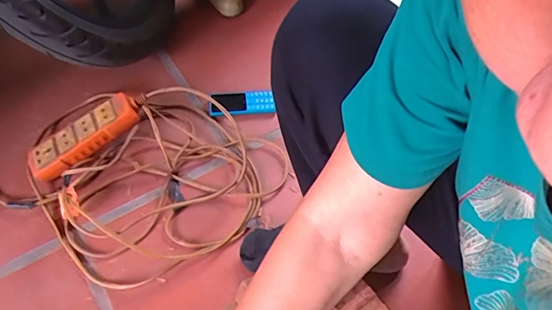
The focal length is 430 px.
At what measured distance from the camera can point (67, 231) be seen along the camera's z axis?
26.04 inches

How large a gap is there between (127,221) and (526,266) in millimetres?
579

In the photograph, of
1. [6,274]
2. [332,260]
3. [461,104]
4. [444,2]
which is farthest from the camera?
[6,274]

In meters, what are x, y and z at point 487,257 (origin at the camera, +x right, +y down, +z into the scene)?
(0.144, 0.070, 0.291)

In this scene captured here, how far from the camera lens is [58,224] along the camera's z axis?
0.665 meters

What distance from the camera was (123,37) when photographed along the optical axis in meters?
0.727

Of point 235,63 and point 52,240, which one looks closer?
point 52,240

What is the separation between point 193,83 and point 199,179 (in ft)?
0.881

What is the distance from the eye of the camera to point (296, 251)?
1.117 ft

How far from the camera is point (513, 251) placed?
0.939ft

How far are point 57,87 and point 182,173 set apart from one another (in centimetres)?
29.6

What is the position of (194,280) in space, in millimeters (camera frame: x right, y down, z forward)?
(-122, 188, 639)

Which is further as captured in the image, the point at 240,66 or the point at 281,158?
the point at 240,66

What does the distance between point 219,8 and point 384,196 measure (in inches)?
30.97

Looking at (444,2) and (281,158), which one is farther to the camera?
(281,158)

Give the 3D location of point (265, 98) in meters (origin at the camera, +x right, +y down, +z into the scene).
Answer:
(-0.019, -0.109, 0.833)

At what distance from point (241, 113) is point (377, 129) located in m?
0.544

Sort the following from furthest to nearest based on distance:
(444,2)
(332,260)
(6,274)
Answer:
(6,274) > (332,260) > (444,2)

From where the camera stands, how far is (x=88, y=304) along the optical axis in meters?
0.614

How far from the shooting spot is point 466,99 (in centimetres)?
25.2

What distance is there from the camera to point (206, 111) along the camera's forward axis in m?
0.827

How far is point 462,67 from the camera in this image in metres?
0.236

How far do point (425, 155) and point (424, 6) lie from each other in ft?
0.303
